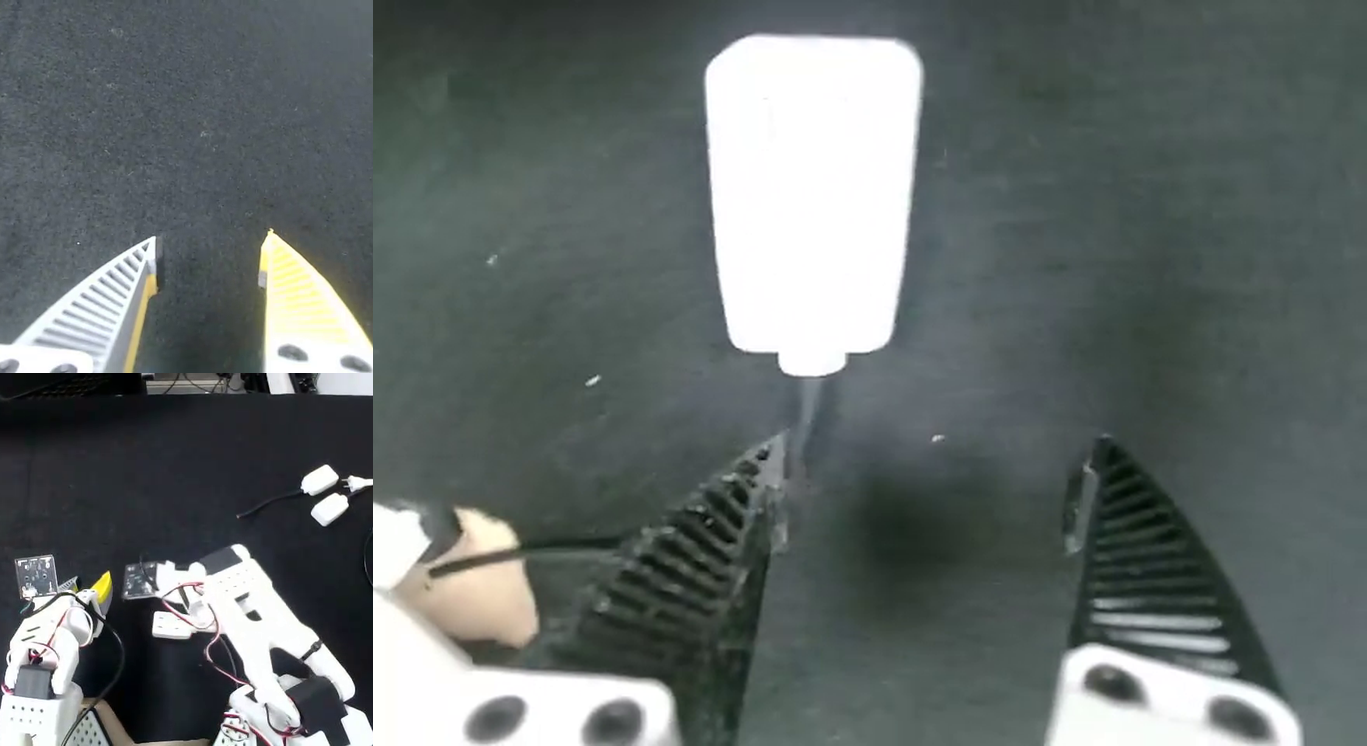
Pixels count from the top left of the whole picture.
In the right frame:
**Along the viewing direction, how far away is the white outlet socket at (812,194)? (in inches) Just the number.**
4.5

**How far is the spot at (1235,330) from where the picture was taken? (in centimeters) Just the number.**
14.1

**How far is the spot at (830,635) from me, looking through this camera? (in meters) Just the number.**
0.184

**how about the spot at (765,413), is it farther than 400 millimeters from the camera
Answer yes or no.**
No.

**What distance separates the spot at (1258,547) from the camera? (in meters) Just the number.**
0.167

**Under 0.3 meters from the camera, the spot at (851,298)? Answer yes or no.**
Yes.

